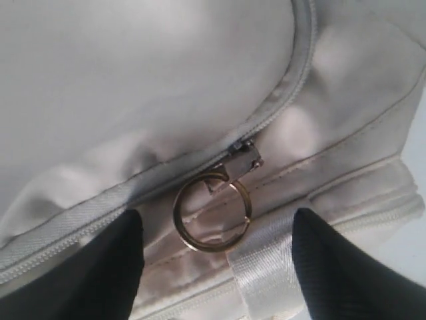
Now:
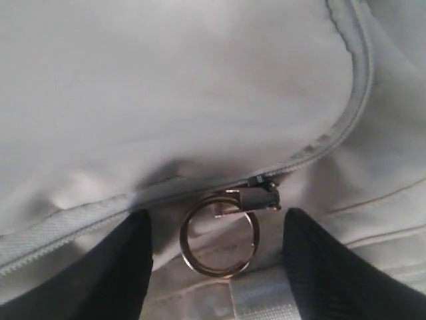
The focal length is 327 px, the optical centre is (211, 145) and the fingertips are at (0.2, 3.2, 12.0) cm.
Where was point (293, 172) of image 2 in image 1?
[267, 126]
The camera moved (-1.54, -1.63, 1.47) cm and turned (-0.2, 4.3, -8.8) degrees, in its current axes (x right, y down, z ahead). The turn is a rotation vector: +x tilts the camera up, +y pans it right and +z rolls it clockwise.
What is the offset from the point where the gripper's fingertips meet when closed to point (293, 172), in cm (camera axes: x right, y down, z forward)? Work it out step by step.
Same point in image 1: (267, 126)
Lens distortion: small
Corrected for the turn = (267, 126) rotated by (0.2, -4.3, 8.8) degrees = (244, 132)
Shift in x = 244 - 293 = -49 px
Pixels from centre = 244 - 211 = 33 px
Depth = (focal length × move right - pixels from centre × move ahead) / shift = (327 × (-1.54) - 33 × 1.47) / (-49) = (-503.58 - 48.51) / (-49) = -552.09 / (-49) = 11.3 cm
Right of the camera = (x - centre x) × depth / focal length = (293 - 211) × 11.3 / 327 = 2.8 cm
Down from the camera = (y - centre y) × depth / focal length = (172 - 145) × 11.3 / 327 = 0.9 cm
From the fingertips = (right, down, depth) - fingertips = (2.8, 0.9, 11.3) - (0.2, 3.2, 12.0) = (2.6, -2.3, -0.7) cm
Between the fingers? no
